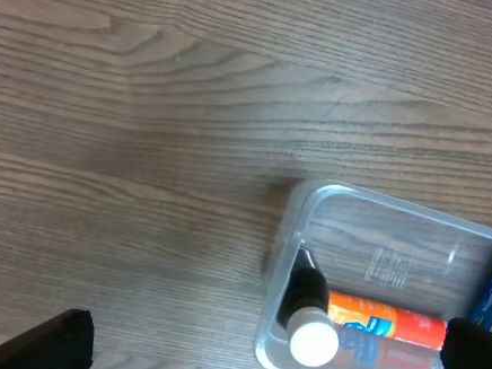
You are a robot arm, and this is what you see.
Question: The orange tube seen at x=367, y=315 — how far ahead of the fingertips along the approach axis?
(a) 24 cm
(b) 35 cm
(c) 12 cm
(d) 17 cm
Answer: (d) 17 cm

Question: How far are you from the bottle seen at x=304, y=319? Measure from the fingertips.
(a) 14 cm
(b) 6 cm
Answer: (a) 14 cm

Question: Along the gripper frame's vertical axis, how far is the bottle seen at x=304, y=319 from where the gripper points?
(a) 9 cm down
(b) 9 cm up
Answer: (a) 9 cm down

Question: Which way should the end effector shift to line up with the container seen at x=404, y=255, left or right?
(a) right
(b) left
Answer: (a) right

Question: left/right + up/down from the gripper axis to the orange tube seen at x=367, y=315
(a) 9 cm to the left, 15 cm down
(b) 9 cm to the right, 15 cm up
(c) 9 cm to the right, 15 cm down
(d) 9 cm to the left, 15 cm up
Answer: (c) 9 cm to the right, 15 cm down

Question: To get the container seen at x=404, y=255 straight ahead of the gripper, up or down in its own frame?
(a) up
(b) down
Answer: (b) down

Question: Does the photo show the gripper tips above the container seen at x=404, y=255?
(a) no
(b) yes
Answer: (a) no

